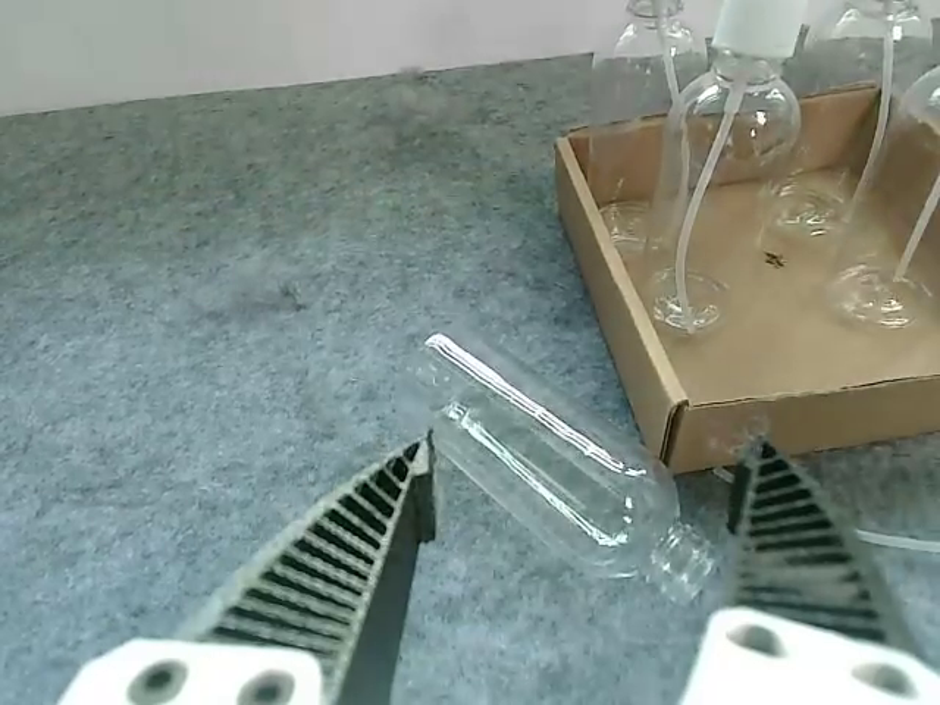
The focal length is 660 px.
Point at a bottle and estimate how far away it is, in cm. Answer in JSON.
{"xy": [585, 488], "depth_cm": 22.5}
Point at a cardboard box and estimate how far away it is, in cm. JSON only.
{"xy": [814, 363], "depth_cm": 24.9}
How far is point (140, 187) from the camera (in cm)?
36.5
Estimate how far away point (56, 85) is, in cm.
42.9
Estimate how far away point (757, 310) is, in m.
0.27
